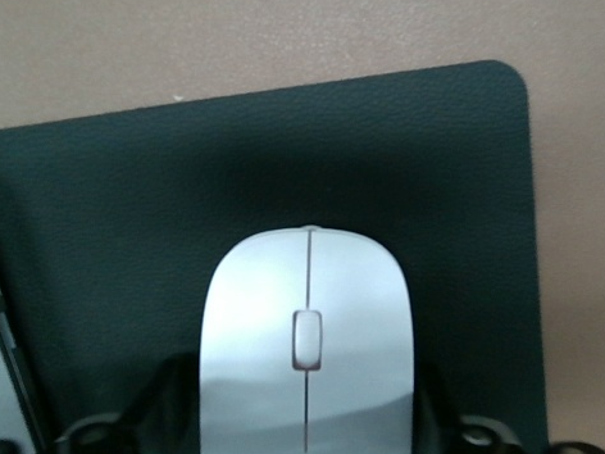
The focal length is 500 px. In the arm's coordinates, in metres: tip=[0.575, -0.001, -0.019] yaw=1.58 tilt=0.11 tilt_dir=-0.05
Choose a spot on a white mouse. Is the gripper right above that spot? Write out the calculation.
White mouse: pixel (305, 357)
Where the gripper would land: (299, 382)
Offset right in the picture ≈ 0.005 m
Offset up in the picture ≈ 0.027 m
Picture right, in the arm's axes = (cos(yaw), sin(yaw)) = (cos(1.58), sin(1.58)) = (-0.009, 1.000)
Picture up, in the arm's axes = (-sin(yaw), cos(yaw)) = (-1.000, -0.009)
Move = offset right * picture right + offset up * picture up = 0.005 * (-0.009, 1.000) + 0.027 * (-1.000, -0.009) = (-0.027, 0.005) m
New position = tip + move = (0.575, -0.001) + (-0.027, 0.005) = (0.548, 0.004) m
Distance to move = sqrt((-0.027)^2 + 0.005^2) = 0.027 m
Lined up (within 0.02 m)? 0.027 >= 0.02, so no
